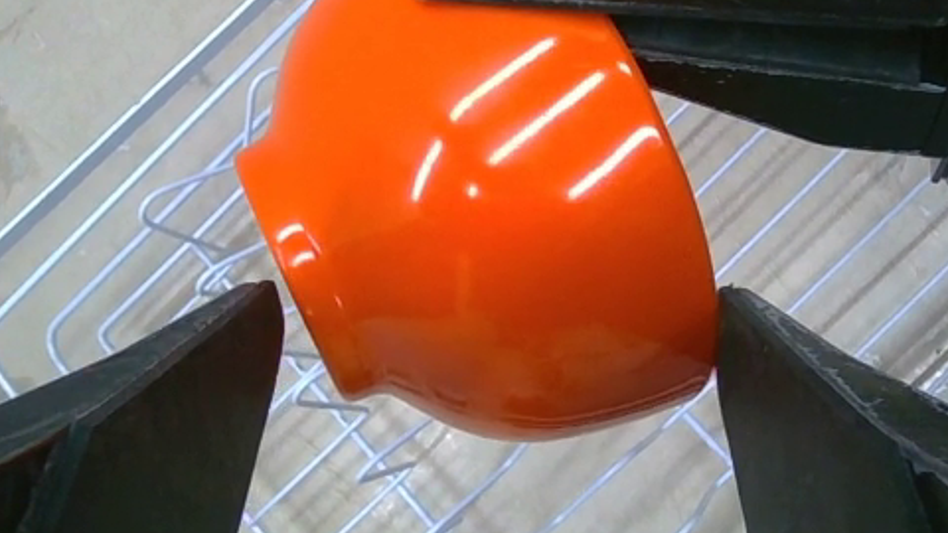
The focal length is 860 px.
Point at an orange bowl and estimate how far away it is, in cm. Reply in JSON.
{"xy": [465, 176], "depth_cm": 12.4}
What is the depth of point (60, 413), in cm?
8.9
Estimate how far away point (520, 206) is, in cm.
12.3
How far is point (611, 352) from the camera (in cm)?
13.1
